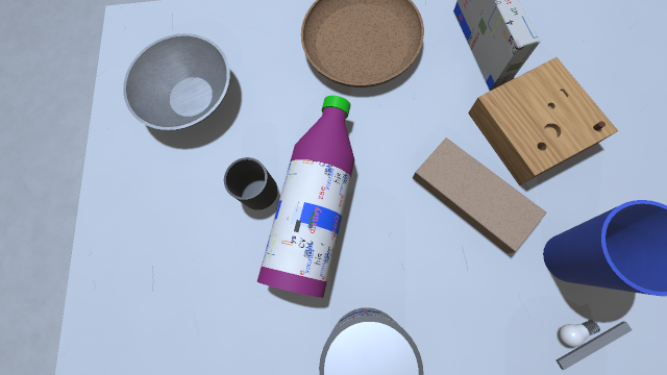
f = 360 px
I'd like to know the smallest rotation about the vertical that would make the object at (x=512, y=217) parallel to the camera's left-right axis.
42°.
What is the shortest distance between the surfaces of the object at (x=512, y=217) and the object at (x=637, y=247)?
2.1 centimeters.
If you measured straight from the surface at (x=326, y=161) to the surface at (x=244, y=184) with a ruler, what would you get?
11.5 centimeters.
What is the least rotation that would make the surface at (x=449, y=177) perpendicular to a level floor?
90°.
